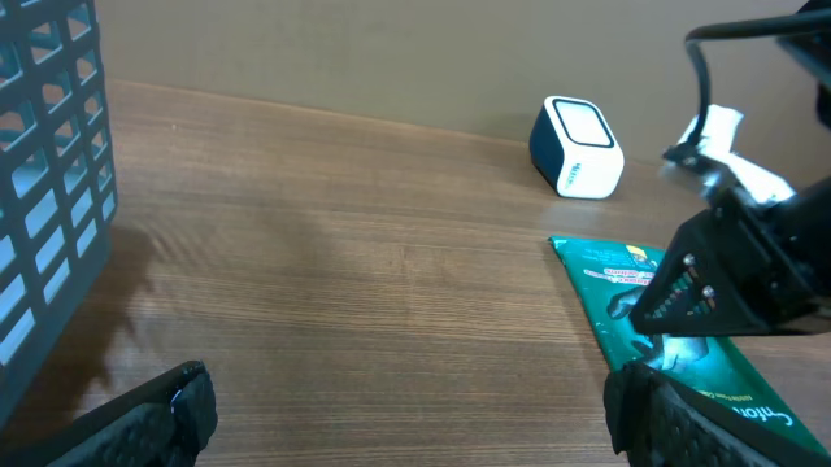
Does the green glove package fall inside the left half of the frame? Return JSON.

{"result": "no"}

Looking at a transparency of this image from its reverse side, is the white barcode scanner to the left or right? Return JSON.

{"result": "left"}

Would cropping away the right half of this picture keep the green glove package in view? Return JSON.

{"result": "no"}

